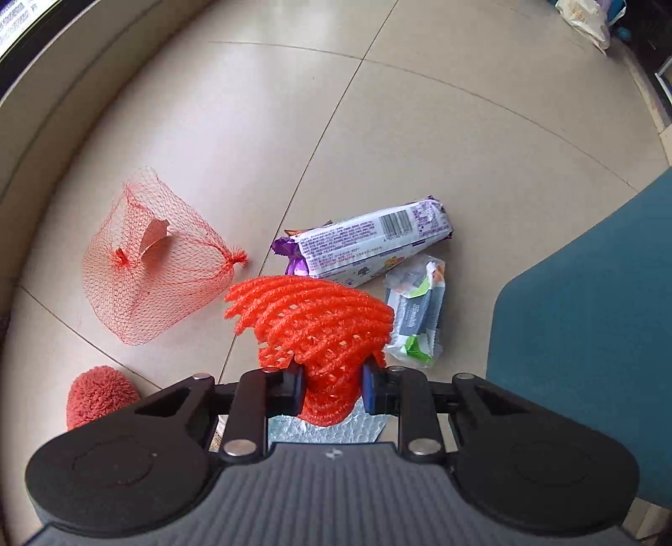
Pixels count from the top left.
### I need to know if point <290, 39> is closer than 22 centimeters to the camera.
No

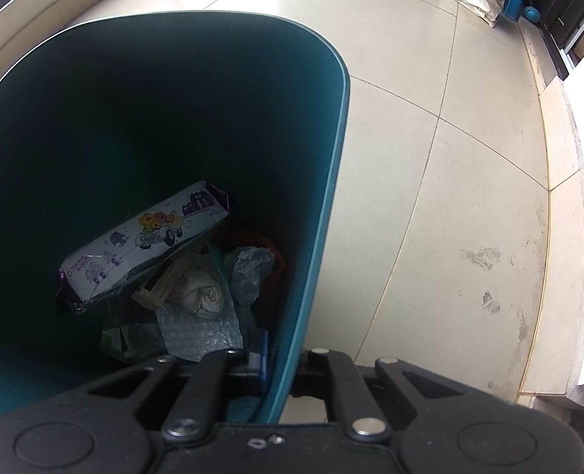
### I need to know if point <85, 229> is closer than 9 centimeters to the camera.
No

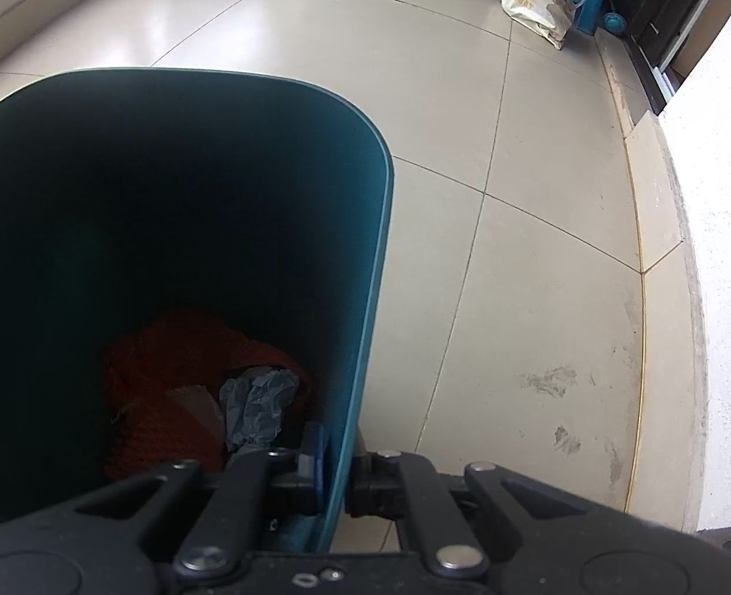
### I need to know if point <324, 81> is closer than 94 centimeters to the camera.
Yes

